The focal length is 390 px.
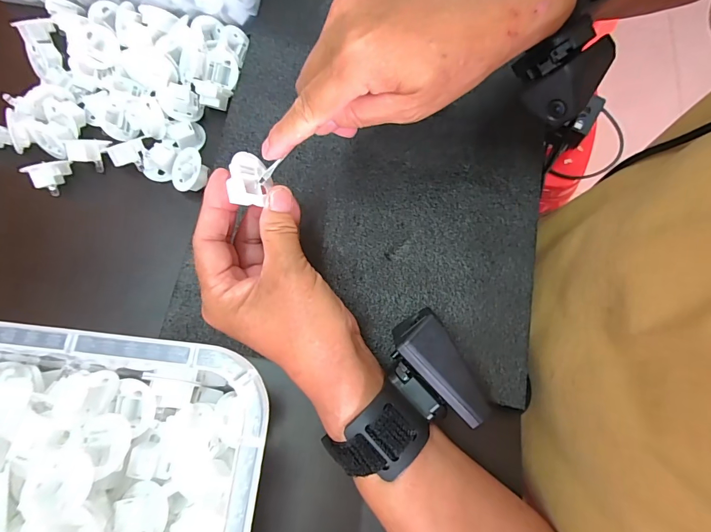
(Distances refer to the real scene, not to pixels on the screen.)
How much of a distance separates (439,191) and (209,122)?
0.20m

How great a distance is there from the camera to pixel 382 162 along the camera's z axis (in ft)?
1.01

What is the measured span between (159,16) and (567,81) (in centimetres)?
31.6

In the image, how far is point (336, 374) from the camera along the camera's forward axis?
206mm

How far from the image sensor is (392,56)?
0.18m

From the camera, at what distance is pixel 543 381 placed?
0.883ft

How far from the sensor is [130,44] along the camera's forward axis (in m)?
0.33

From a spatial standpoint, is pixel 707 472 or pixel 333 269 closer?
pixel 707 472

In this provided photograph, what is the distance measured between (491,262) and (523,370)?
77mm

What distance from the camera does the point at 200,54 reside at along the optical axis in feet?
1.04

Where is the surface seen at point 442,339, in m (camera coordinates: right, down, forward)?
(0.050, 0.042, 0.226)

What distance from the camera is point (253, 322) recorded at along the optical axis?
21.4 cm

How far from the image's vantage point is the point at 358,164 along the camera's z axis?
12.01 inches

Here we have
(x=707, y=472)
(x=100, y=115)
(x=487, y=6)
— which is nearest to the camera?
(x=707, y=472)

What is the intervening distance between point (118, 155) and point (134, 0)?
5.42 inches

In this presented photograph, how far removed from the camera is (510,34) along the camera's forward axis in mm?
193

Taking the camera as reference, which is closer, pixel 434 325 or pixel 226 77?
pixel 434 325

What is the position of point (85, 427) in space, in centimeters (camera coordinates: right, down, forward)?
(-14.8, 8.9, 21.5)

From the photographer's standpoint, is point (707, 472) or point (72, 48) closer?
point (707, 472)

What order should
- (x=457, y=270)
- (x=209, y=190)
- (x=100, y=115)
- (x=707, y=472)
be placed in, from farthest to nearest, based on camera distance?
(x=100, y=115), (x=457, y=270), (x=209, y=190), (x=707, y=472)

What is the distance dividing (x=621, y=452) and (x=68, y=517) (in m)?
0.27

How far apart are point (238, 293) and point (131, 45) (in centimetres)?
25.6

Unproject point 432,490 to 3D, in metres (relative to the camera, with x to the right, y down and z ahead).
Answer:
(0.040, 0.116, 0.201)
